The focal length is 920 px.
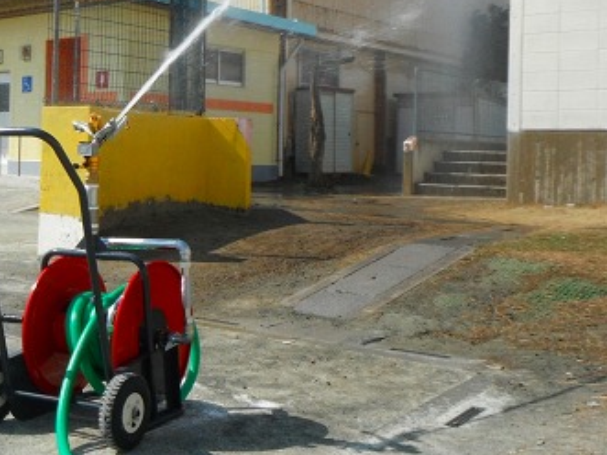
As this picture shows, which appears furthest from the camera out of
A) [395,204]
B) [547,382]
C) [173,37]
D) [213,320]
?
[395,204]

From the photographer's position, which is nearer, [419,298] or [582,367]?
[582,367]

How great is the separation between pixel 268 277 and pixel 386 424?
381 centimetres

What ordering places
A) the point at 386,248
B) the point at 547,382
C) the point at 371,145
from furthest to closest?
the point at 371,145 > the point at 386,248 > the point at 547,382

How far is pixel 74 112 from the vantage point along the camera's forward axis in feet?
31.7

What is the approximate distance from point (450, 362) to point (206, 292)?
2.71 metres

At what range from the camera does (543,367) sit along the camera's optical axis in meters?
5.85

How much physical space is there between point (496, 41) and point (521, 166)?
1606 cm

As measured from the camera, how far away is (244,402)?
4.98m

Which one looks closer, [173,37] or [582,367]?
[582,367]

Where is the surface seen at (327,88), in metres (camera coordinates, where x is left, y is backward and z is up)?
(-0.54, -21.05, 3.16)

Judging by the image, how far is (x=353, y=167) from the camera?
22464 mm

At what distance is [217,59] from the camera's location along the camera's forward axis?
18.7 m

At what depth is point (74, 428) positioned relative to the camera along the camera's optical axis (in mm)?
4447

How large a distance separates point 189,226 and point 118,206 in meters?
0.89

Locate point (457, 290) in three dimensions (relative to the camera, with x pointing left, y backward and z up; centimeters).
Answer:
(-121, -751, -49)

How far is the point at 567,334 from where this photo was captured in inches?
254

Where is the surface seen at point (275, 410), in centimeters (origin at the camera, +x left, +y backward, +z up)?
(15, -486, -94)

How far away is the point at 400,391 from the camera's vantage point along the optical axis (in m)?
5.28

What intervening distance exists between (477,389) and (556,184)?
761 cm

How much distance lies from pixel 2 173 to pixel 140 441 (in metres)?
15.2

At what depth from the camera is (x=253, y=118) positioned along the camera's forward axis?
1990 cm

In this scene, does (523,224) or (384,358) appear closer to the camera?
(384,358)
